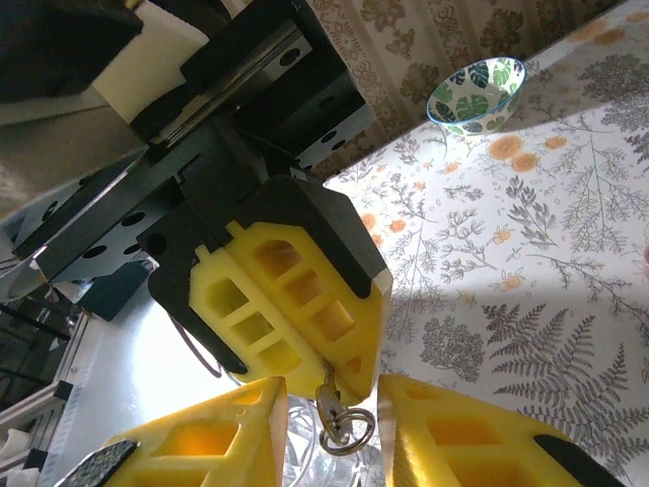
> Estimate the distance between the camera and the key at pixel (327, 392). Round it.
Estimated at 4 inches.
